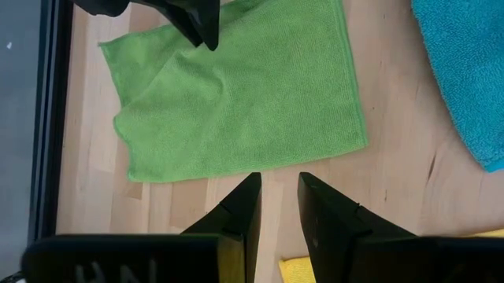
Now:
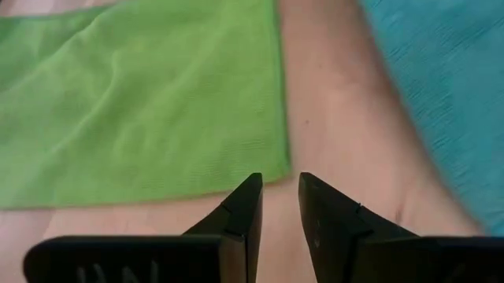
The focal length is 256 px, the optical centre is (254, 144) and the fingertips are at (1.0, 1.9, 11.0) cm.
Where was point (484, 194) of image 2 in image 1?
[486, 152]
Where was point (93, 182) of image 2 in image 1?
[234, 159]
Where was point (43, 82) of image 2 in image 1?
[164, 89]
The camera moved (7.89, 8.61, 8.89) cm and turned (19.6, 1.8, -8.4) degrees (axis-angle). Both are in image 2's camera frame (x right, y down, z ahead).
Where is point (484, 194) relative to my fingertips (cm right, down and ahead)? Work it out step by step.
Match in image 1: (486, 152)
Lens distortion: small
Without the rotation = (486, 152) rotated by (-19.6, -1.8, 8.4) degrees = (483, 279)
Parallax in y = 279 - 194 = 85 px
Pixels from centre = 279 - 144 = 135 px
Depth = (focal length × move down - pixels from centre × move ahead) / parallax = (256 × 8.61 - 135 × 8.89) / 85 = (2204.16 - 1200.15) / 85 = 1004.01 / 85 = 11.8 cm
Right of the camera ≈ 10.8 cm
Down from the camera ≈ 2.3 cm
Offset = (right, down, depth) - fingertips = (10.8, 2.3, 11.8) - (1.0, 1.9, 11.0) = (9.8, 0.4, 0.8) cm
Is that point where the fingertips would close? no
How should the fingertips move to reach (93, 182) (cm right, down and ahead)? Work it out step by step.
Match in image 1: (234, 159)
Lens distortion: small
Without the rotation = (234, 159) rotated by (-19.6, -1.8, 8.4) degrees = (215, 248)
Parallax in x = 215 - 93 = 122 px
Pixels from centre = 215 - 254 = -39 px
Depth = (focal length × move right - pixels from centre × move ahead) / parallax = (256 × 7.89 - (-39) × 8.89) / 122 = (2019.84 - (-346.71)) / 122 = 2366.55 / 122 = 19.4 cm
Right of the camera = (x - centre x) × depth / focal length = (93 - 254) × 19.4 / 256 = -12.2 cm
Down from the camera = (y - centre y) × depth / focal length = (182 - 144) × 19.4 / 256 = 2.9 cm
Offset = (right, down, depth) - fingertips = (-12.2, 2.9, 19.4) - (1.0, 1.9, 11.0) = (-13.2, 1.0, 8.4) cm
Is that point where the fingertips would close? no
